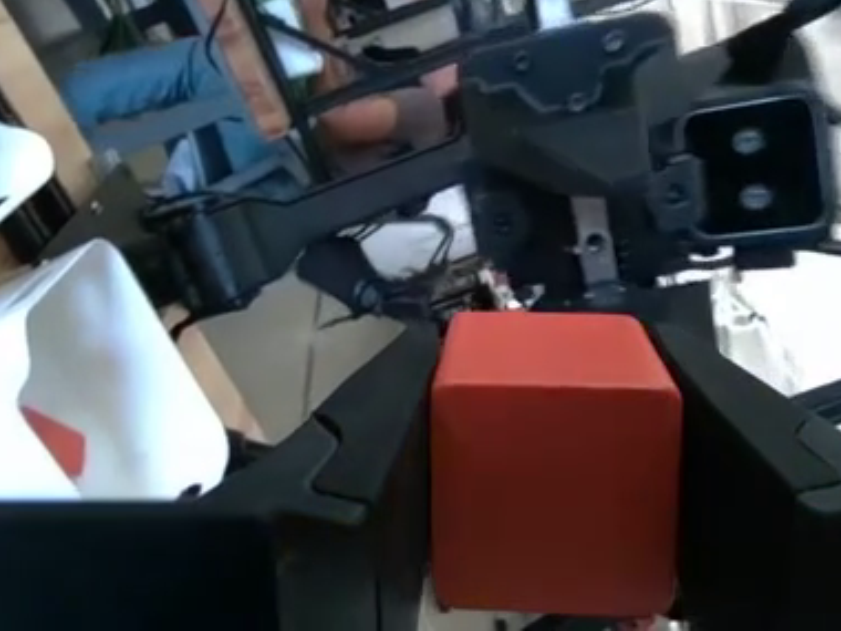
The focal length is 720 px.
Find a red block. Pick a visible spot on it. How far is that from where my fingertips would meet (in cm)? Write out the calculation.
Where the fingertips would meet: at (542, 364), depth ≈ 11.0 cm
Red block: at (556, 401), depth ≈ 8.2 cm
Forward = object depth − fingertip depth = 8.2 − 11.0 = -2.8 cm
Right of the fingertips ≈ -0.1 cm
Down from the fingertips ≈ 0.0 cm
Total distance = √(forward² + right² + down²) = √((-2.8)² + (-0.1)² + 0.0²) = 2.8 cm
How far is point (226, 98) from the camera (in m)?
1.561
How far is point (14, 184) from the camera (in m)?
0.431
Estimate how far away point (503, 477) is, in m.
0.083
